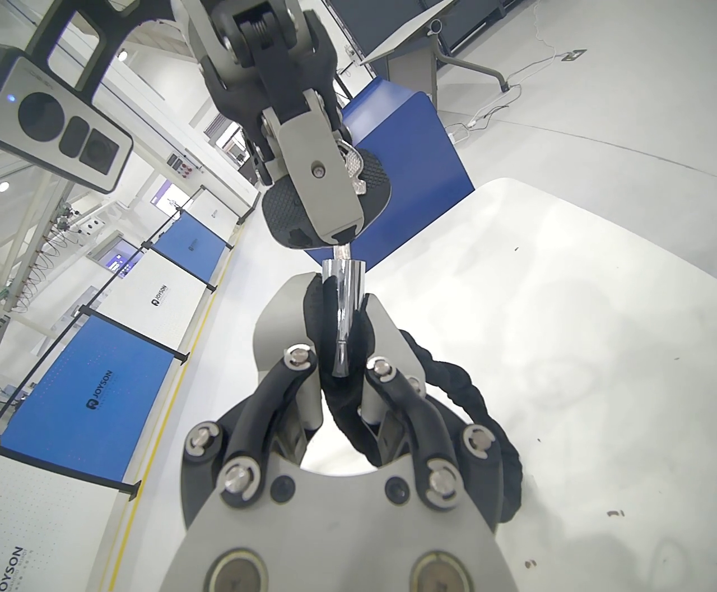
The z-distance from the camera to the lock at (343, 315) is 0.1 metres.
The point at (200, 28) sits 0.1 metres from the camera.
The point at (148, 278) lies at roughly 3.5 metres from the camera.
